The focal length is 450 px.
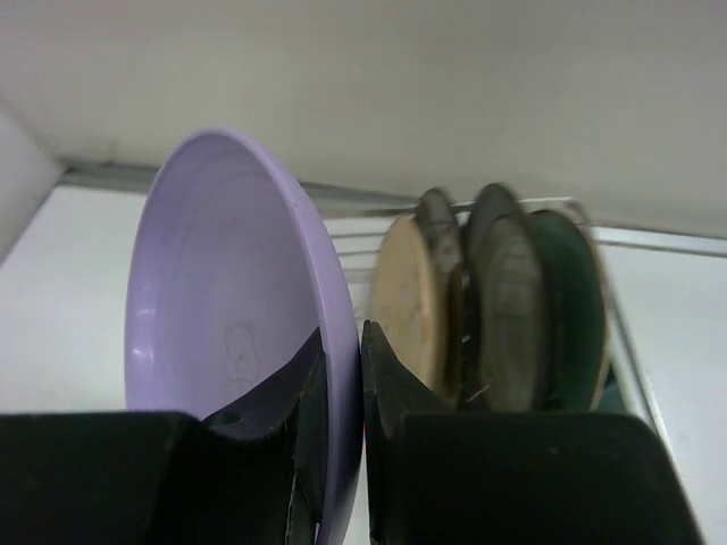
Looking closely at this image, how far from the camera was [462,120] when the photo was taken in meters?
0.486

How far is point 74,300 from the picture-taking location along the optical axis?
1.809ft

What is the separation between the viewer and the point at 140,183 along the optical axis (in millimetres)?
652

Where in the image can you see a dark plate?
(506, 307)

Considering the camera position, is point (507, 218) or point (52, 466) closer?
point (52, 466)

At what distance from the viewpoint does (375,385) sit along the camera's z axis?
9.1 centimetres

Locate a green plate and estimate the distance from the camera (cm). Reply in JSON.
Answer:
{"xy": [574, 307], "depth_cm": 29.8}

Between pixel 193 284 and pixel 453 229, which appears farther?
pixel 453 229

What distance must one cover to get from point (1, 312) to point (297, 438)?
25.83 inches

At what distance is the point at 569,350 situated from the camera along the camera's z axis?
29.0cm

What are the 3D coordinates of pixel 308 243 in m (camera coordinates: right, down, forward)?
(-0.016, -0.009, 0.125)

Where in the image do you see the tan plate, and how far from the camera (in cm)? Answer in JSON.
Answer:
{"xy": [409, 307], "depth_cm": 33.5}

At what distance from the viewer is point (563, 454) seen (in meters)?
0.031

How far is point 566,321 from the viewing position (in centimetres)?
29.8

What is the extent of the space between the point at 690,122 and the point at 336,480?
50.9cm

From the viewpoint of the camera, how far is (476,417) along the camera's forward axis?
0.033 m

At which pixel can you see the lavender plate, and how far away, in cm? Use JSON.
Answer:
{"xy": [222, 329], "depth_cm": 21.1}

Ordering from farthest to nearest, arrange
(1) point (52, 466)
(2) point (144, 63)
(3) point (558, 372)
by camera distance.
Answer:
(2) point (144, 63) → (3) point (558, 372) → (1) point (52, 466)

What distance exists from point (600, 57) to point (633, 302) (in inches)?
10.37

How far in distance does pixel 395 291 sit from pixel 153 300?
20.0 cm

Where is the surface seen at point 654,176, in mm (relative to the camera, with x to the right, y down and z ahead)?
(326, -112, 500)
